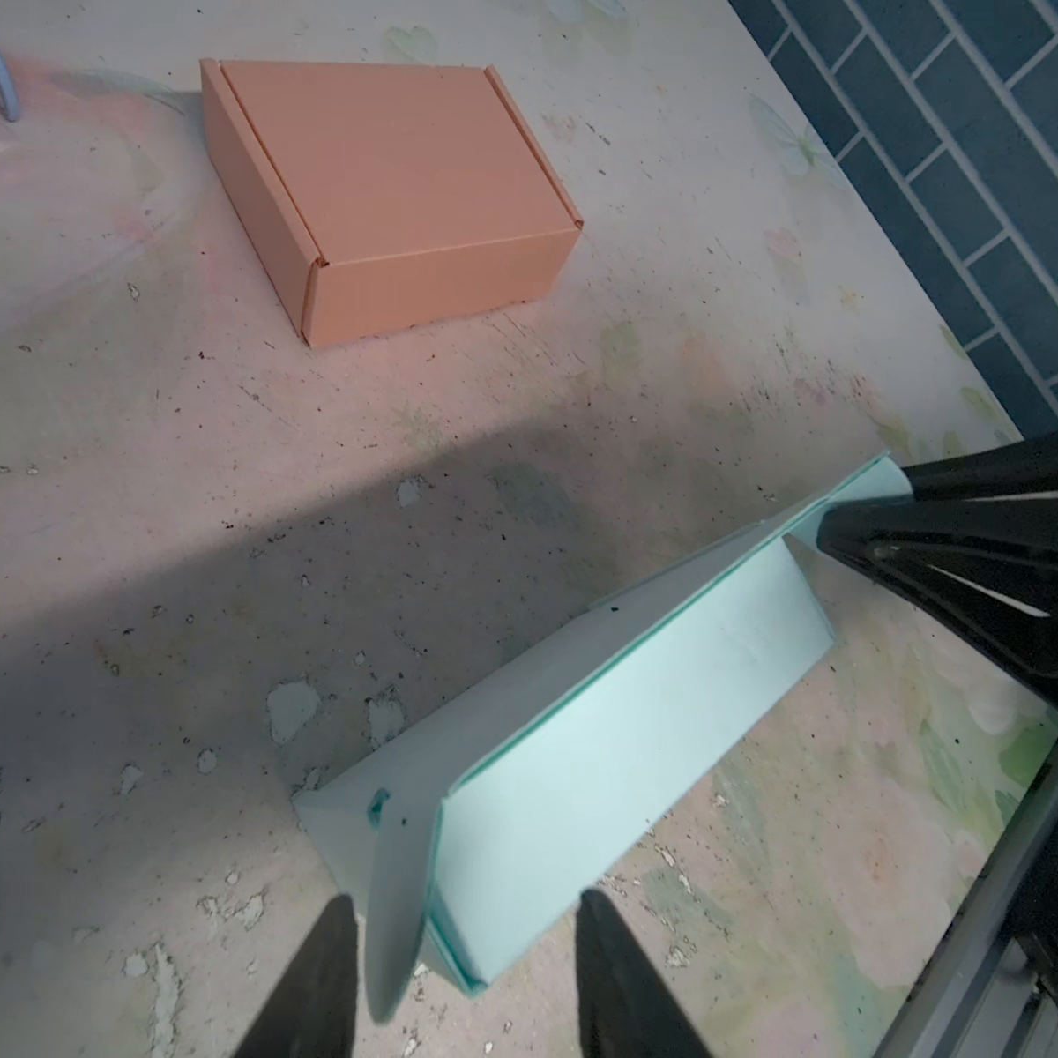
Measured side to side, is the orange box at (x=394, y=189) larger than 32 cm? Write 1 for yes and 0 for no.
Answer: 0
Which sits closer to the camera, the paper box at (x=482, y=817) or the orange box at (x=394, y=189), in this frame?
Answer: The paper box, it seems.
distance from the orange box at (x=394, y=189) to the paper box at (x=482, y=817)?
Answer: 25.2 cm
